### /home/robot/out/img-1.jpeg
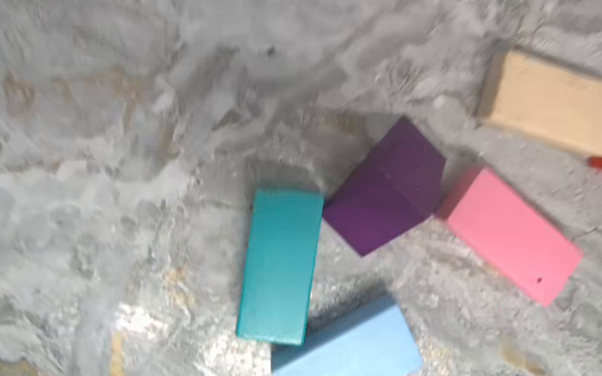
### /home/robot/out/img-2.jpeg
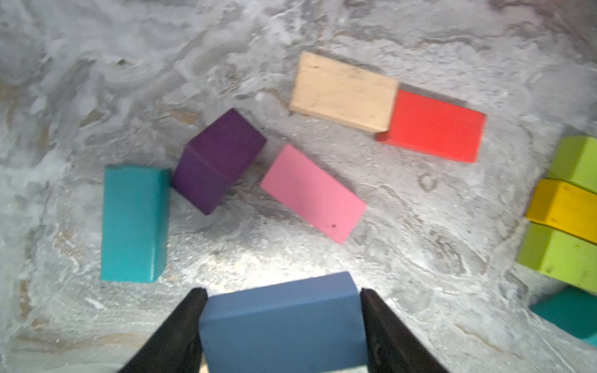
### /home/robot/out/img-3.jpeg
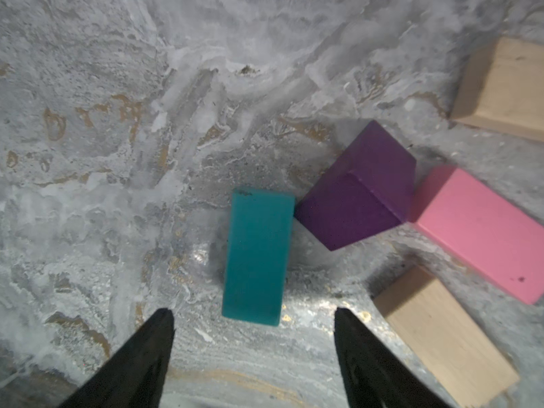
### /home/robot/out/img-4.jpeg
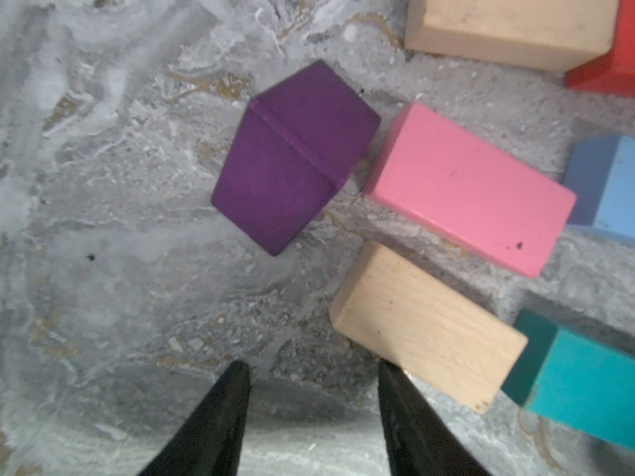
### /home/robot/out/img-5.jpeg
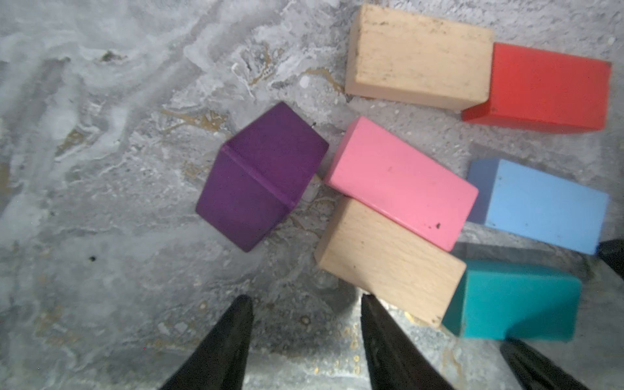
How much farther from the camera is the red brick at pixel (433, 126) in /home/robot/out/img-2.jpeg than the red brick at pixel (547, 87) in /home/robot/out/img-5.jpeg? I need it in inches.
1.8
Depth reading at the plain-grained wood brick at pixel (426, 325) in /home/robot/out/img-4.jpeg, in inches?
3.5
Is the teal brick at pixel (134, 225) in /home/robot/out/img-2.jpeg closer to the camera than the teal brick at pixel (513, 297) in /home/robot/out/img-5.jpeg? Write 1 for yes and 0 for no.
0
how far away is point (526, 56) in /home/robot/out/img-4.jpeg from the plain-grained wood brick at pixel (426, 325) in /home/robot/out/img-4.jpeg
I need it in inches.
3.5
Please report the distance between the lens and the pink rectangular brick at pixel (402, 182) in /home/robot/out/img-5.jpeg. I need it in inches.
3.4
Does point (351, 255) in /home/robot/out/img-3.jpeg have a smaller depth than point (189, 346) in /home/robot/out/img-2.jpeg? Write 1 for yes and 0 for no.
0
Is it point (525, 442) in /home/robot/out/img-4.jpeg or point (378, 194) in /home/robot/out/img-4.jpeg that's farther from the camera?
point (525, 442) in /home/robot/out/img-4.jpeg
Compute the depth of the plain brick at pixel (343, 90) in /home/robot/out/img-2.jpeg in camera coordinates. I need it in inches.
5.1
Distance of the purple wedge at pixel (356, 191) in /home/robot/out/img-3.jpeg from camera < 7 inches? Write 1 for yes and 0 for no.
1
